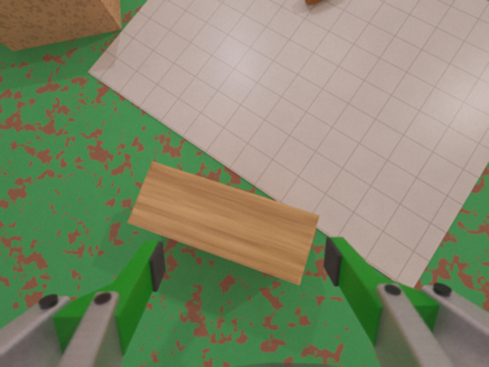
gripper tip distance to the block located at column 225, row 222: 0.041 m.
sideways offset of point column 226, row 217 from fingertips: Left by 0.009 m.
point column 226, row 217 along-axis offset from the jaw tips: 0.041 m.
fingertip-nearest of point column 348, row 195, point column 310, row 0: Point column 348, row 195.
